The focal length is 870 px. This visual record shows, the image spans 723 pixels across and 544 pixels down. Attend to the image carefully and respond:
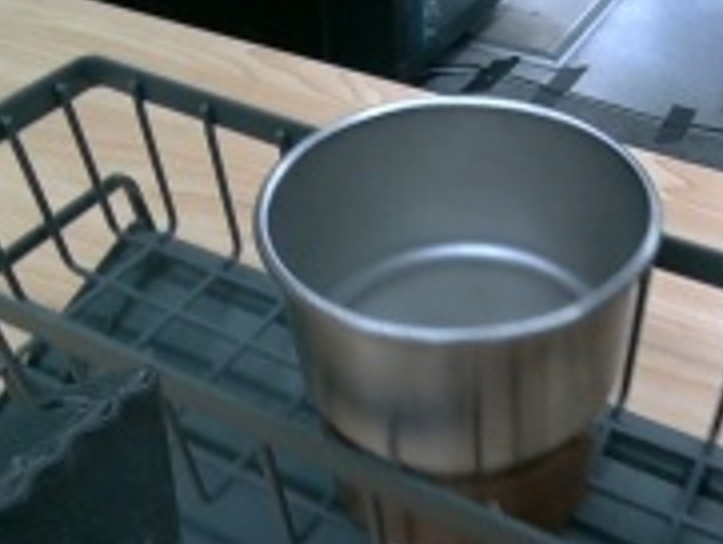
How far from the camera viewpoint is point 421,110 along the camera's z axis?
0.20m

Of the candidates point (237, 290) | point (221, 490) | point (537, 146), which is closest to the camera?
point (537, 146)

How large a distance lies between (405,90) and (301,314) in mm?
328

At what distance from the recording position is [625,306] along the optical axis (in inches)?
6.09

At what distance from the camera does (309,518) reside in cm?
24.5

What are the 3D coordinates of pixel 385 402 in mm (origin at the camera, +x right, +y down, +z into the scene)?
(5, 24, 159)

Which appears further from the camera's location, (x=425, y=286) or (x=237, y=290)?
(x=237, y=290)

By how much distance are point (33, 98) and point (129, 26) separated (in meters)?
0.28

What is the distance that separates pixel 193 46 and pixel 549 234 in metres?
0.35

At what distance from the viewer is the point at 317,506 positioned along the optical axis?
0.24 meters

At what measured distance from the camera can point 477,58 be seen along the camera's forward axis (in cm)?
183.9

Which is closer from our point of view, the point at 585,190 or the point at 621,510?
the point at 585,190

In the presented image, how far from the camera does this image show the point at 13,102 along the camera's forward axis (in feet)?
0.88

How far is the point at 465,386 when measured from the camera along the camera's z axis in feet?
0.49

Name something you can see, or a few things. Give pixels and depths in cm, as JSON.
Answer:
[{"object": "steel cup", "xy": [457, 310], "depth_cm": 20.7}]

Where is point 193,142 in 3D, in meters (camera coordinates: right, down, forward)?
(-0.076, -0.061, 0.441)

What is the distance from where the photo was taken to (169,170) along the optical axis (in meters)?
0.42

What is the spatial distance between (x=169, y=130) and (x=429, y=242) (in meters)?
0.26
